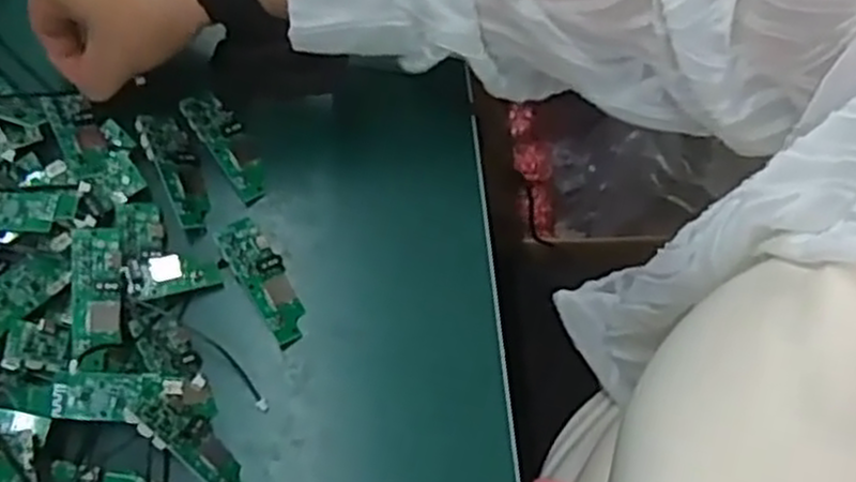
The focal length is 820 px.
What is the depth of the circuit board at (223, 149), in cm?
45.3
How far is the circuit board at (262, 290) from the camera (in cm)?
42.6
